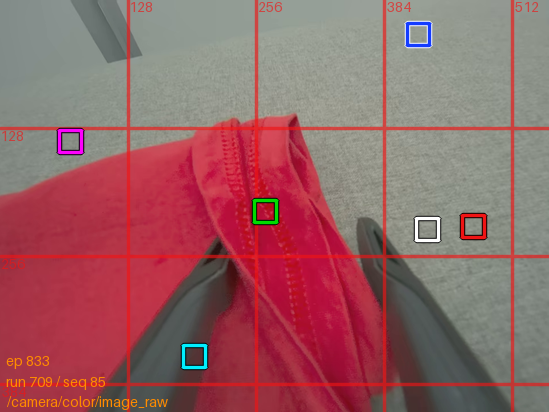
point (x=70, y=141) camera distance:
17.9cm
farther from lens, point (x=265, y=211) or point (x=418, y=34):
point (x=418, y=34)
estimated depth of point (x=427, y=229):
11.1cm
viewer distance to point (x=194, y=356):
7.0cm
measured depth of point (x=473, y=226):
11.0cm
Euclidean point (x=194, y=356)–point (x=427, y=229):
9.5cm
